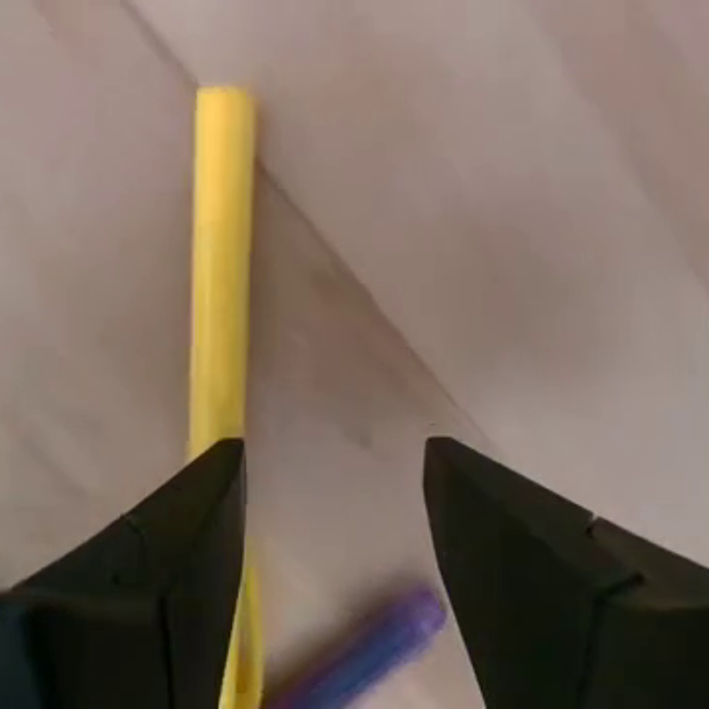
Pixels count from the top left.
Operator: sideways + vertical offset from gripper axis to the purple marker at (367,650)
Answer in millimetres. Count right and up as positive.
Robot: [8, -49]
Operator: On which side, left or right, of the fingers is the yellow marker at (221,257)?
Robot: left
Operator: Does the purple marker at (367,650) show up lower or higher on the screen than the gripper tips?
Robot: lower
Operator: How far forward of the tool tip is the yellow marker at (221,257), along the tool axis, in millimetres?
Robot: 8
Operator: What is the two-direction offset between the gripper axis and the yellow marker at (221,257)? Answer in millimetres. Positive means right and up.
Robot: [-20, 35]
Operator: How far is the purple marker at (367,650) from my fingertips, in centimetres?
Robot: 5.0
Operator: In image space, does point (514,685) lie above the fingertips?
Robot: no
